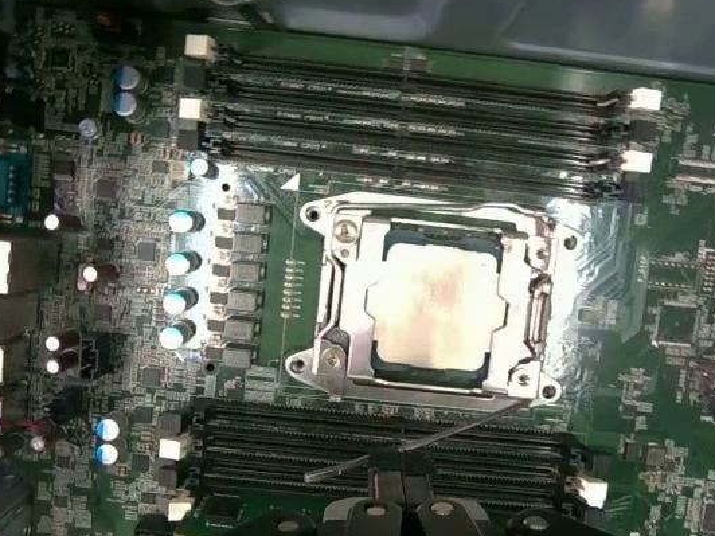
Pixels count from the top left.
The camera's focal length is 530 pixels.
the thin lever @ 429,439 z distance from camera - 7.8 inches.
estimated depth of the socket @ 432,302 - 7.4 inches.
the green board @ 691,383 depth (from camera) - 7.9 inches.
